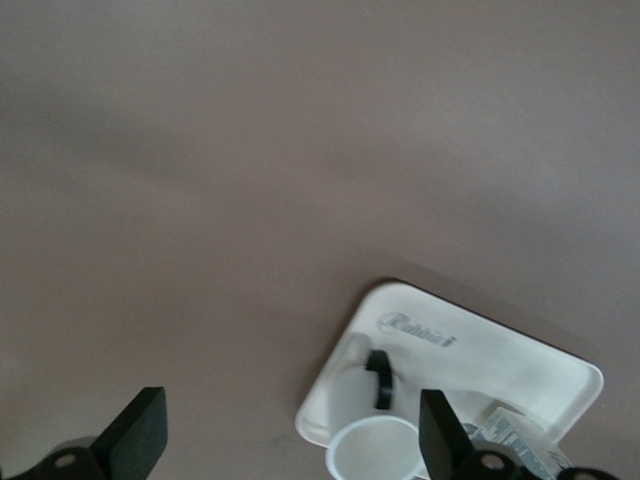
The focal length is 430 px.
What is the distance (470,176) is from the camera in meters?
0.402

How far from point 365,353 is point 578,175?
0.274 metres

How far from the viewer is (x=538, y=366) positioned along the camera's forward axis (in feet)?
1.577

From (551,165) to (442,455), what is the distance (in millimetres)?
360

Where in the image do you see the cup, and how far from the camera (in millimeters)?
(371, 452), 436 millimeters

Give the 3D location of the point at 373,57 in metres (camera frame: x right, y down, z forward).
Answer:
(0.044, -0.152, 0.360)

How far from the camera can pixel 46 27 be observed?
0.338m

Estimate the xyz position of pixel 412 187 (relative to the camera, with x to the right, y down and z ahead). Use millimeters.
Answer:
(86, -48, 402)

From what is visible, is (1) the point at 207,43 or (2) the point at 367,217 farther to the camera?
(2) the point at 367,217

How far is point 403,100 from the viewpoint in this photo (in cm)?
37.4

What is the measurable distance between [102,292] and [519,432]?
44.1cm

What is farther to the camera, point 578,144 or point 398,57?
point 578,144

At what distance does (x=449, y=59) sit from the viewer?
365 mm

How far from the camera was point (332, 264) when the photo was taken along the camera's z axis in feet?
1.391

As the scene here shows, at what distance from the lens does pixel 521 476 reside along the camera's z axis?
3.99 inches

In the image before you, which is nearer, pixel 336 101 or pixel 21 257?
pixel 336 101

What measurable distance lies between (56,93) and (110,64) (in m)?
0.052

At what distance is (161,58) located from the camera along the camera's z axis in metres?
0.351
